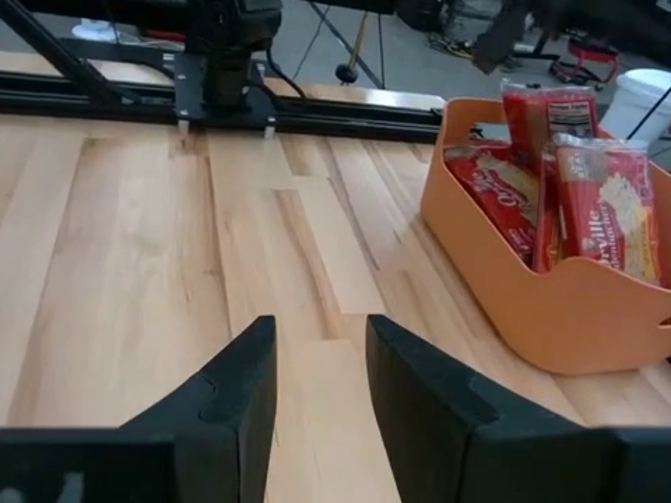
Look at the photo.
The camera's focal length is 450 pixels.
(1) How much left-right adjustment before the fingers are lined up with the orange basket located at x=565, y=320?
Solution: Right: 19.0 cm.
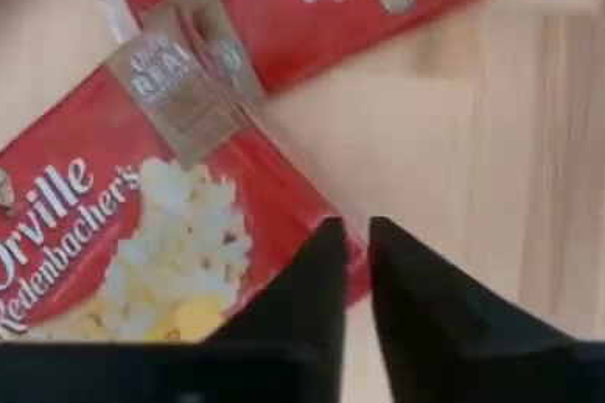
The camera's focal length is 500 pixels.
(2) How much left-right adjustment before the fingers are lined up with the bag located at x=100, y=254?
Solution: Left: 7.9 cm.
